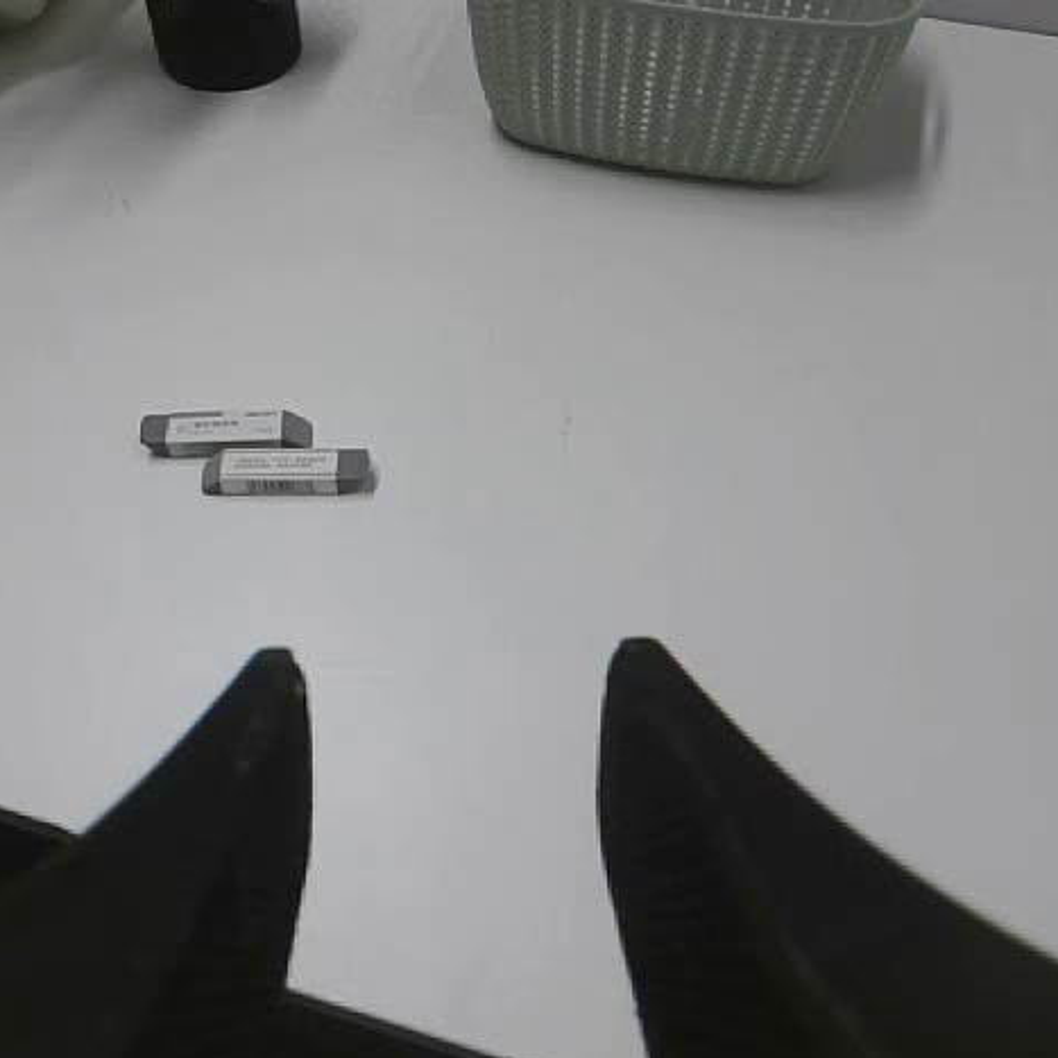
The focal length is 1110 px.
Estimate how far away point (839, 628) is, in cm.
38.2
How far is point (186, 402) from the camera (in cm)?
44.7
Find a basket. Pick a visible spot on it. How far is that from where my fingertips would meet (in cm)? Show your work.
Where the fingertips would meet: at (460, 734), depth ≈ 12.1 cm
Basket: at (717, 89), depth ≈ 48.1 cm
Ahead = object depth − fingertip depth = 48.1 − 12.1 = 36.0 cm
Right of the fingertips ≈ 10.7 cm
Down from the fingertips ≈ -20.3 cm
Straight-line distance = √(ahead² + right² + down²) = √(36.0² + 10.7² + (-20.3)²) = 42.7 cm
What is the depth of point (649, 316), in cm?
47.4
